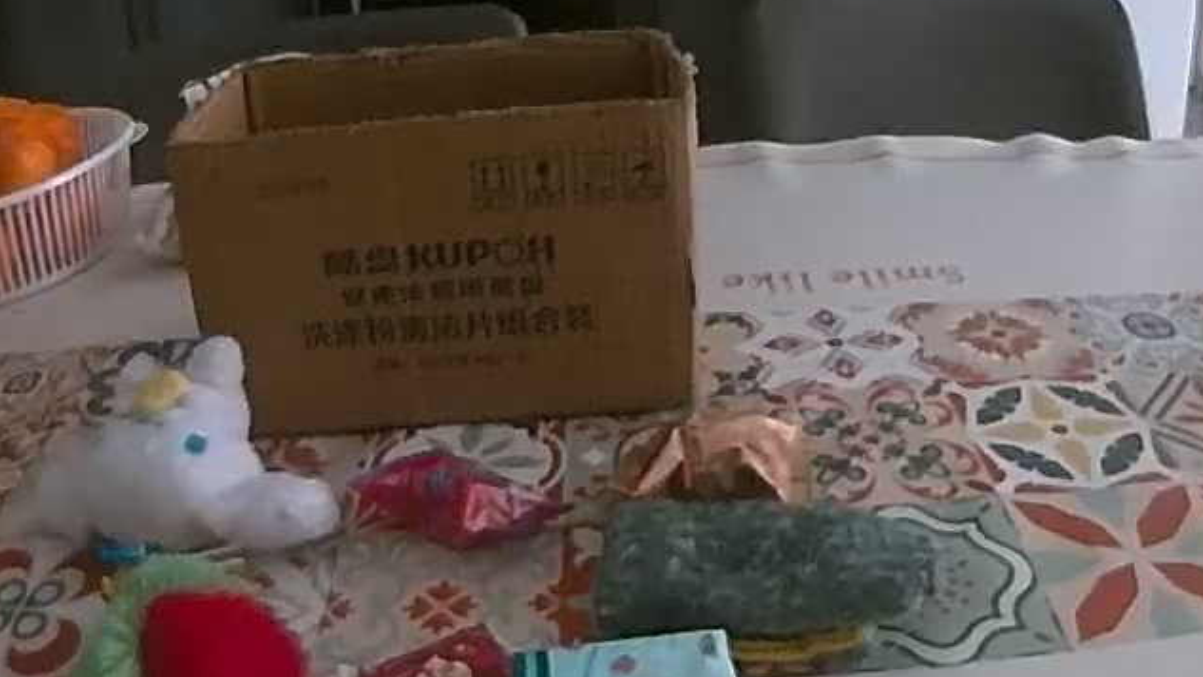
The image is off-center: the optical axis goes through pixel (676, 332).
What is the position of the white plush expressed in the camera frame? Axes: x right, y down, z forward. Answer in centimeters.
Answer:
(-21.1, 4.4, 43.2)
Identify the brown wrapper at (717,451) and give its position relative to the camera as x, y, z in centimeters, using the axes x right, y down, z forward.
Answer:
(0.8, 3.4, 47.0)
